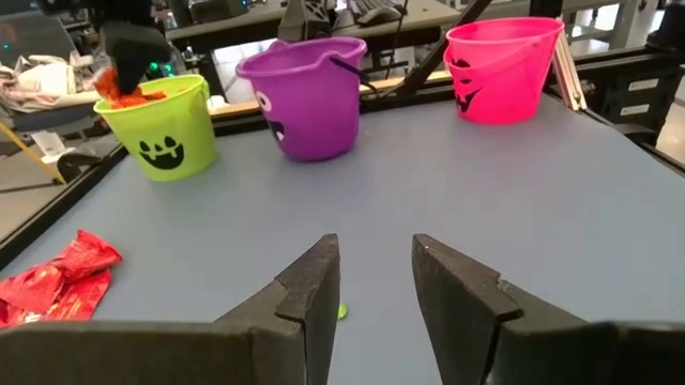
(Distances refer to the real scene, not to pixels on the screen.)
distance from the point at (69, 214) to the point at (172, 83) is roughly 0.234 metres
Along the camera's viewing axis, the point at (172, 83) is 0.527 metres out.
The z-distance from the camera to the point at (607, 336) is 0.036 metres.
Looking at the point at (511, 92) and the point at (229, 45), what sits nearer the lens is the point at (511, 92).
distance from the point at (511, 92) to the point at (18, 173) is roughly 3.953 metres
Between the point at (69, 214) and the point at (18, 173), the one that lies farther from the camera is the point at (18, 173).
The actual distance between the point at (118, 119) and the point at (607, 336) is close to 0.518 metres.
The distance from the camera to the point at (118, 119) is 0.433 metres.
